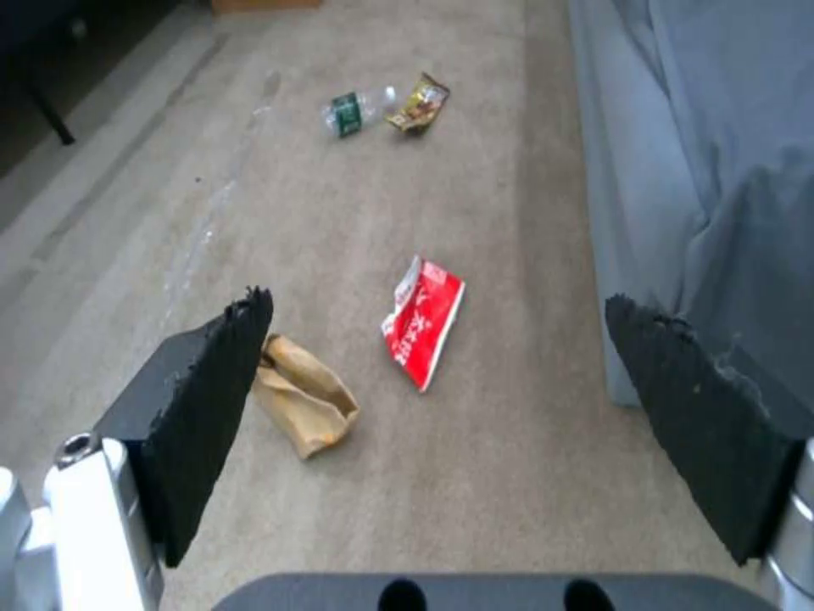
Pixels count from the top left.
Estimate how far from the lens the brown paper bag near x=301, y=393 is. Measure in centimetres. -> 55.4
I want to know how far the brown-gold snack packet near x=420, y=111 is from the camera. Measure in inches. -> 37.9
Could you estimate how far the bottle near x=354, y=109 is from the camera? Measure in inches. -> 36.5
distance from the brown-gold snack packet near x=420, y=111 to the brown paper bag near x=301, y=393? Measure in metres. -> 0.616
